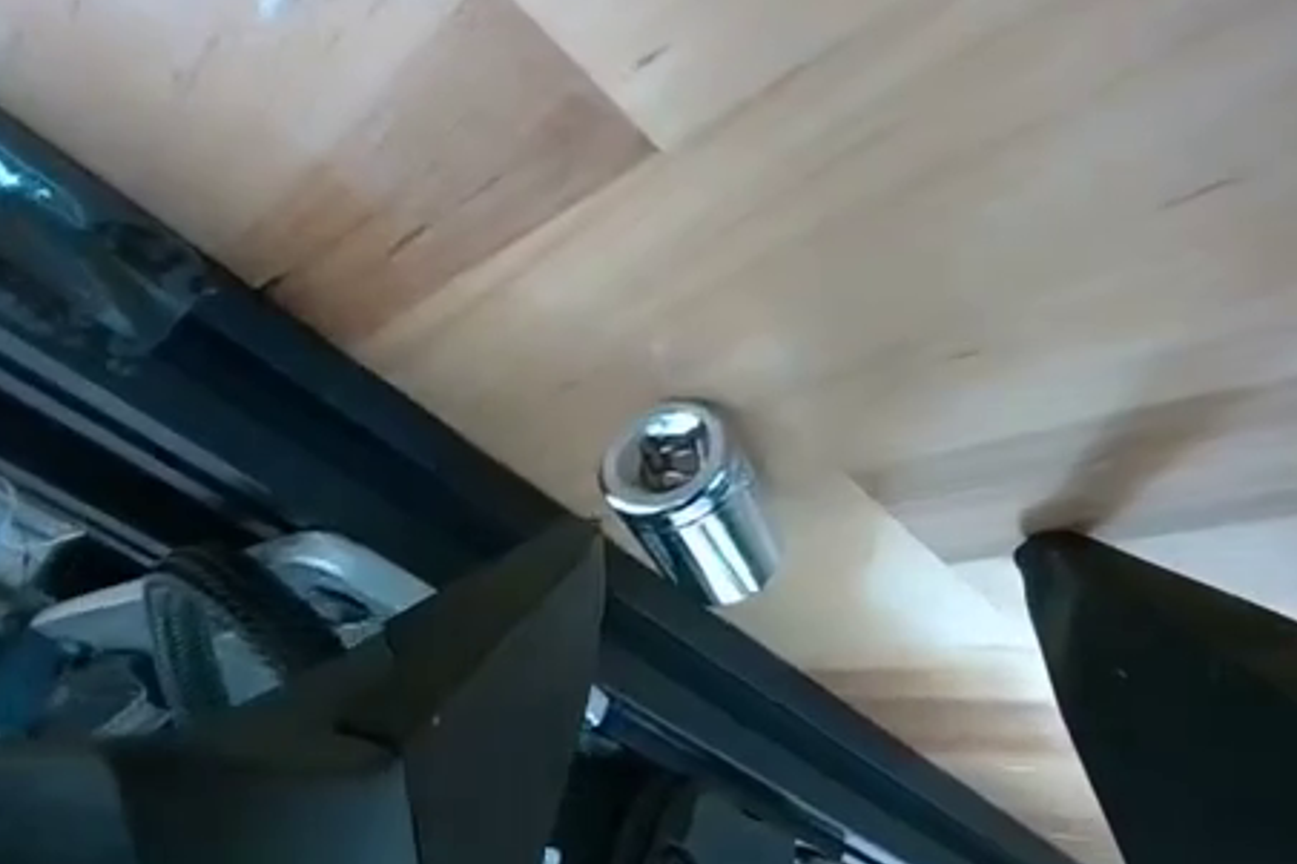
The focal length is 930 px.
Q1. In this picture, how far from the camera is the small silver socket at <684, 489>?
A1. I'd say 0.095 m.

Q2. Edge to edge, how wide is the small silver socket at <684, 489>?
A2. Probably around 0.013 m.

